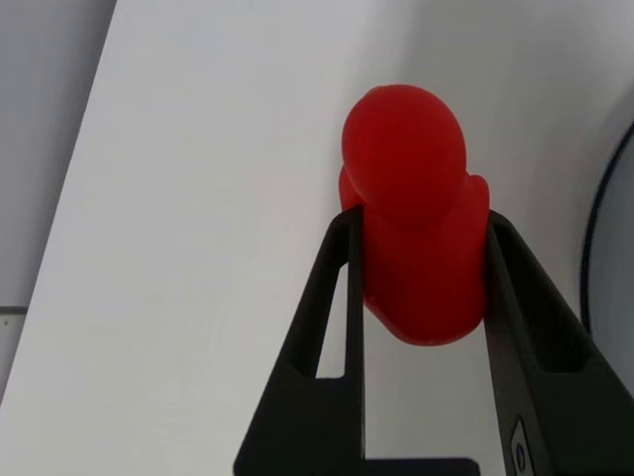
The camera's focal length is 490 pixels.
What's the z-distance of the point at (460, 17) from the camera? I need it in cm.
The camera is 21.8 cm from the point at (460, 17).
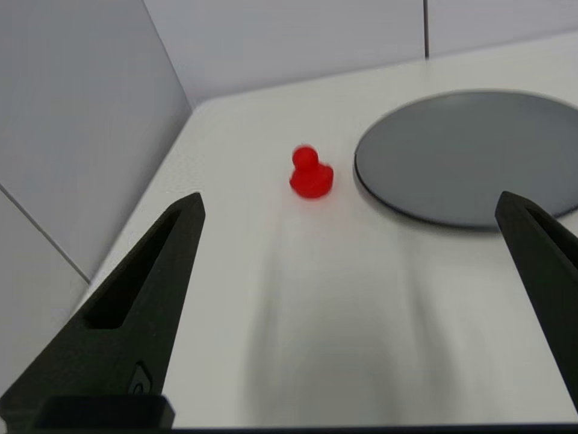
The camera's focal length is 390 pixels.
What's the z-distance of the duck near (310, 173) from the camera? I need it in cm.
The camera is 38.0 cm from the duck near (310, 173).
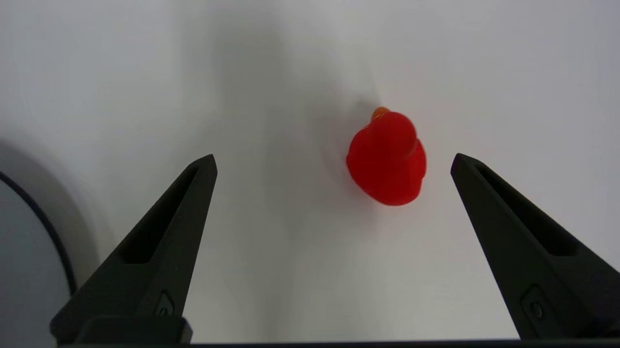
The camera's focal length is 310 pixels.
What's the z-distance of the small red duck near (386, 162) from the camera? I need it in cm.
The camera is 16.3 cm from the small red duck near (386, 162).
